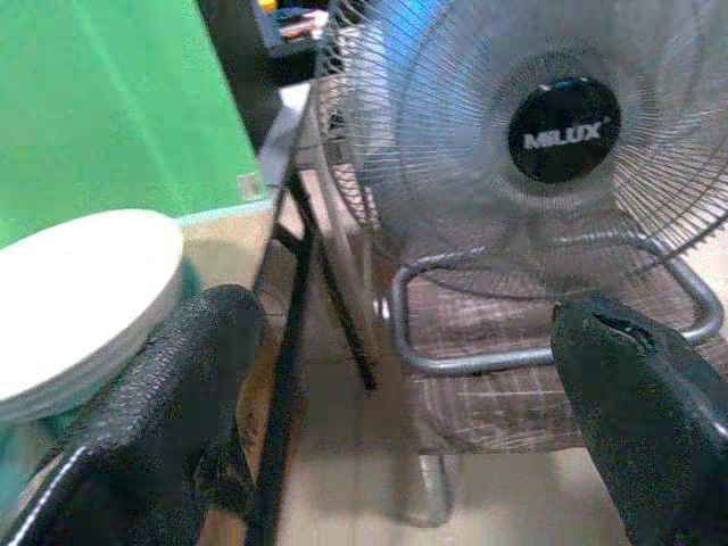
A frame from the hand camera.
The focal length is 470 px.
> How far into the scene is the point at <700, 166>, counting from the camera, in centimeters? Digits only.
39.1
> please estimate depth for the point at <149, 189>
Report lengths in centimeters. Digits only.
40.0
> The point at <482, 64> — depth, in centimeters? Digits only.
35.6
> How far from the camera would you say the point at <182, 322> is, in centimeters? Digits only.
7.6
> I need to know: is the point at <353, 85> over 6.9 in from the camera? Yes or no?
yes
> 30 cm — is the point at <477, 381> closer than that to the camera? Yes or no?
no
